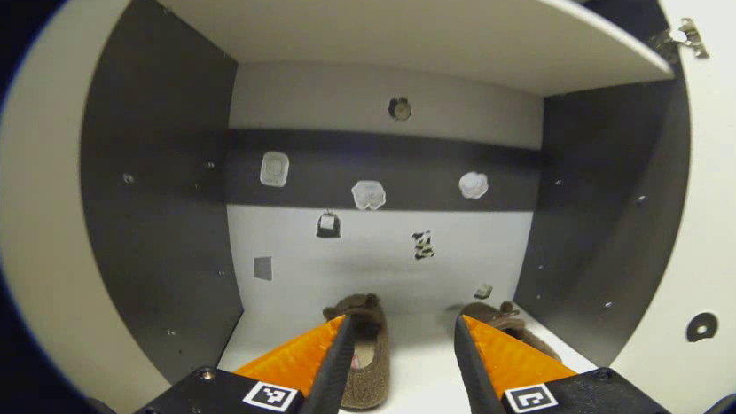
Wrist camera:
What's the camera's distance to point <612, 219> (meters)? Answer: Approx. 0.248 m.
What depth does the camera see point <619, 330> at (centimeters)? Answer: Approx. 20.9 cm.
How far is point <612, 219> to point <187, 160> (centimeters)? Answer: Approx. 49.1 cm.
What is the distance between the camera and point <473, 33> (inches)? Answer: Approx. 8.1 in.
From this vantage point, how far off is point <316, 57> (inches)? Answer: Approx. 12.2 in.
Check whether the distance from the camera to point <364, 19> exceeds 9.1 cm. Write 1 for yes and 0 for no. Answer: 1
